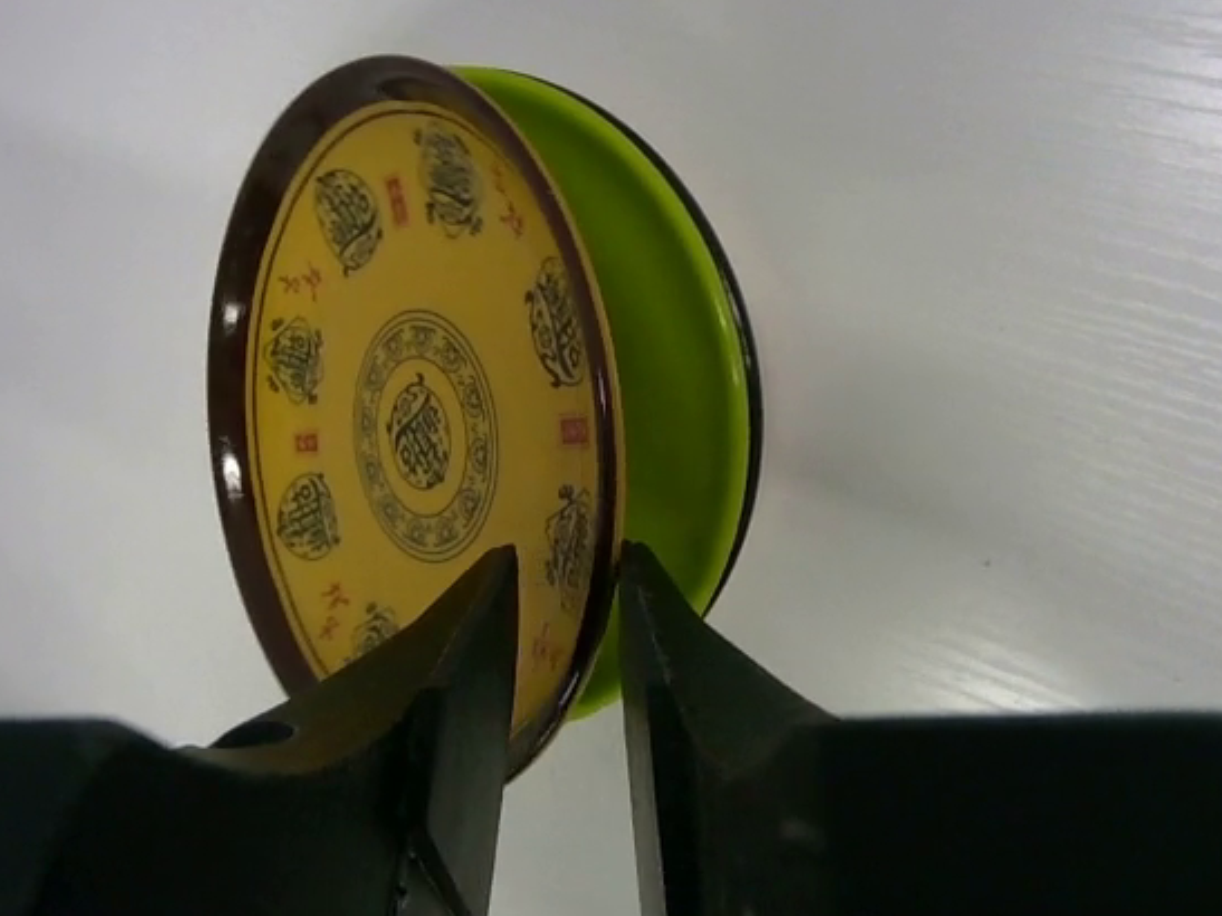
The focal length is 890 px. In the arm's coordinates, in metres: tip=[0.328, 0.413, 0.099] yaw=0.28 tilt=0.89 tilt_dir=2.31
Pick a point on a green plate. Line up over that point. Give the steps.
Green plate: pixel (666, 389)
Spot straight below the gripper: (583, 558)
Gap right in the picture ≈ 0.002 m
Gap up in the picture ≈ 0.029 m
Picture right, in the arm's axes = (cos(yaw), sin(yaw)) = (cos(0.28), sin(0.28)) = (0.961, 0.276)
Picture up, in the arm's axes = (-sin(yaw), cos(yaw)) = (-0.276, 0.961)
Move = gap right * picture right + gap up * picture up = 0.002 * (0.961, 0.276) + 0.029 * (-0.276, 0.961) = (-0.006, 0.028) m
Target = tip + move = (0.328, 0.413) + (-0.006, 0.028) = (0.322, 0.441) m
Length of the move = sqrt((-0.006)^2 + 0.028^2) = 0.029 m
Lined up before the move (within 0.02 m)? 0.029 >= 0.02, so no
